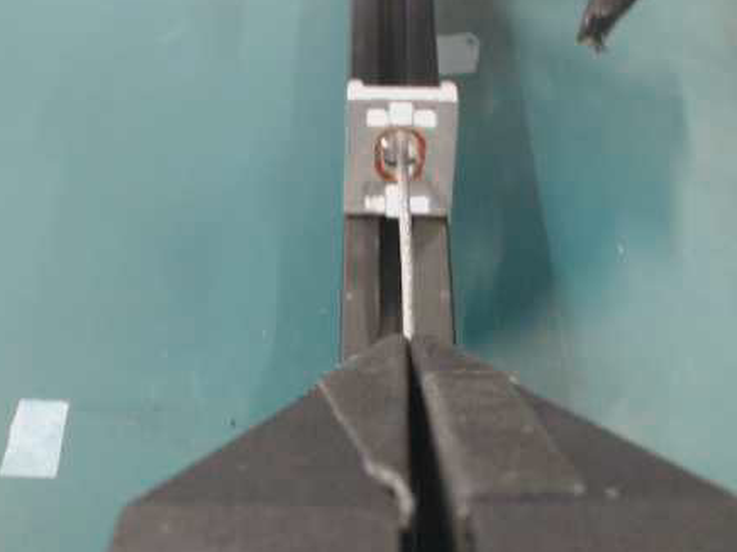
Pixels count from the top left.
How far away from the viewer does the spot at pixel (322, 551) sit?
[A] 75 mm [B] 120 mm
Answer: [A]
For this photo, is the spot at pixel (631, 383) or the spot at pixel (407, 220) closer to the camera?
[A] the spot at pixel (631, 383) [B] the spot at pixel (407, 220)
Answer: [B]
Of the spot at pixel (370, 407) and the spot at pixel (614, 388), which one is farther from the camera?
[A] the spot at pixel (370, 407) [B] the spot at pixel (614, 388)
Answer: [B]
